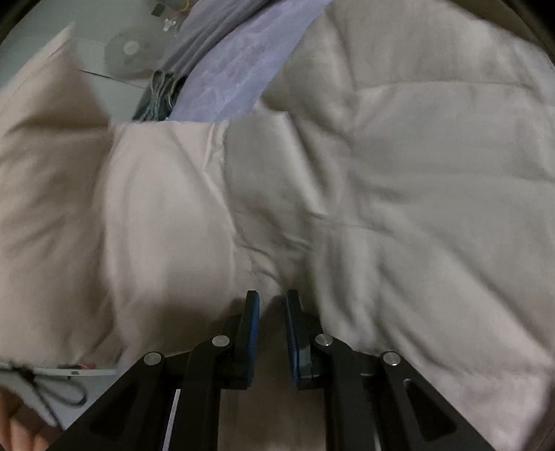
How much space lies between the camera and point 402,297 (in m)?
0.07

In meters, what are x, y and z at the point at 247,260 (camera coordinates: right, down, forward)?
(-0.018, 0.022, 0.137)

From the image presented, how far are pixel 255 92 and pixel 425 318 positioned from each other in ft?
0.75

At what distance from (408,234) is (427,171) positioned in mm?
26

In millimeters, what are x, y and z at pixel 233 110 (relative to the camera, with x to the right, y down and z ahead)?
(-47, -127, 221)

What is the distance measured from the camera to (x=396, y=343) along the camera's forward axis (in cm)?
6.9

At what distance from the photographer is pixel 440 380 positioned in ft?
0.17

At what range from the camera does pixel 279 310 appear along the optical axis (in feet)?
0.39

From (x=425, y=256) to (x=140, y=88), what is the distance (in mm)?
2258

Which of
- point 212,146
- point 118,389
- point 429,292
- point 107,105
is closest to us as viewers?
point 118,389

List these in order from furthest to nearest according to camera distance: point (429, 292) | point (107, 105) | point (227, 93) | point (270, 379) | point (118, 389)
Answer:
point (107, 105), point (227, 93), point (270, 379), point (429, 292), point (118, 389)

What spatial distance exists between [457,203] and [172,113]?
1.703 feet

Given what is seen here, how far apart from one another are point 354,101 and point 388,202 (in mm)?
54

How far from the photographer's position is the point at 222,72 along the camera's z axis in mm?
273

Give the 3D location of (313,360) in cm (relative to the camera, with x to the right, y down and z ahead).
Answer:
(1.3, 4.7, 6.8)

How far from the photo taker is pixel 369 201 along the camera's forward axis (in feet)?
0.29

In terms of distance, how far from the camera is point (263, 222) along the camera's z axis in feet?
0.43

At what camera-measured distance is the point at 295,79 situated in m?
0.12

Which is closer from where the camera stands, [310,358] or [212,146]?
[310,358]

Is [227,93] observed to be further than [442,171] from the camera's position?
Yes

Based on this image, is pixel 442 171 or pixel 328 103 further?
pixel 328 103

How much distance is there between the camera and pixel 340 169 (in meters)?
0.10

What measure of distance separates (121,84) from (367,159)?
2.19 meters
